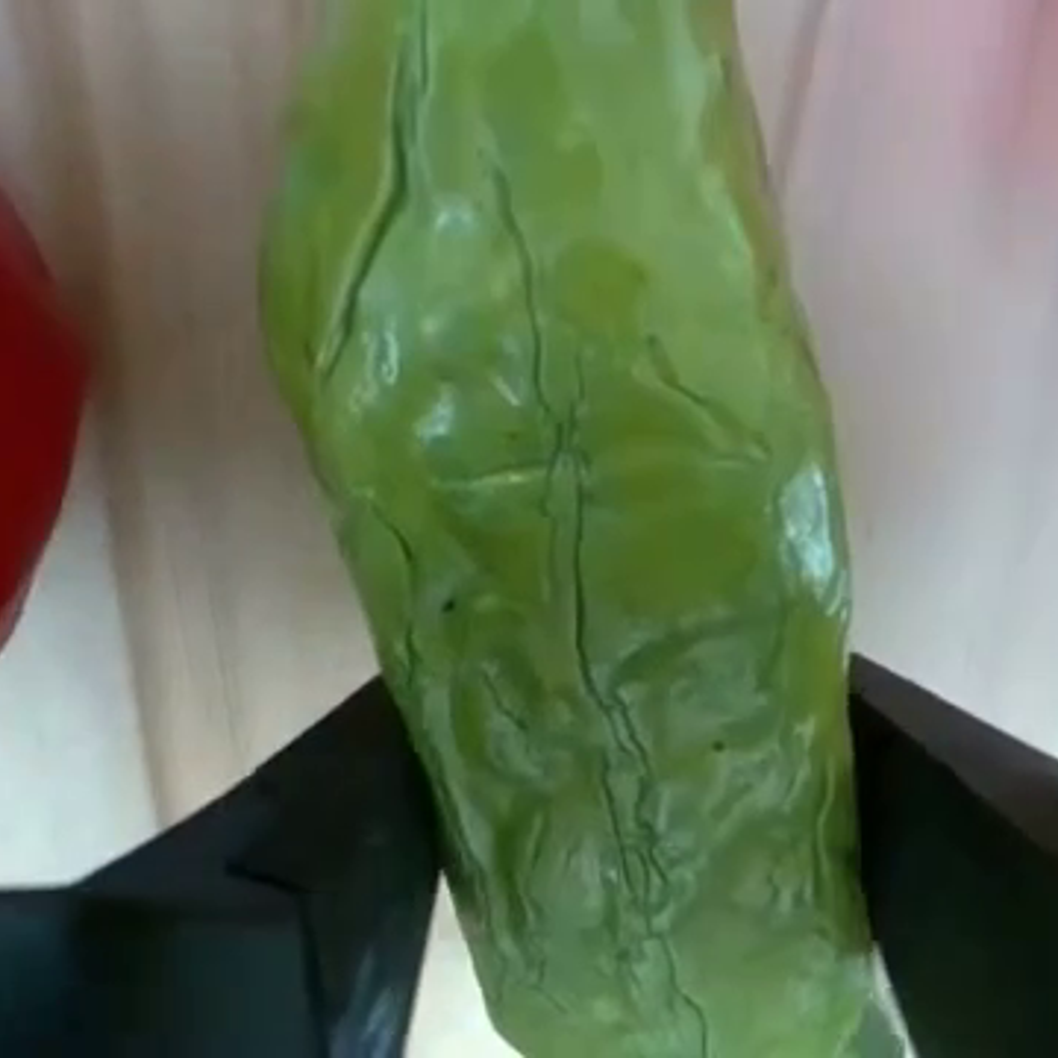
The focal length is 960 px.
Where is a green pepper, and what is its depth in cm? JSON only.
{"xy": [548, 377], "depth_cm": 7.1}
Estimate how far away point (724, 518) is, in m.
0.075
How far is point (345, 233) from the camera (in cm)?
7.0
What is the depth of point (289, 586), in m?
0.115
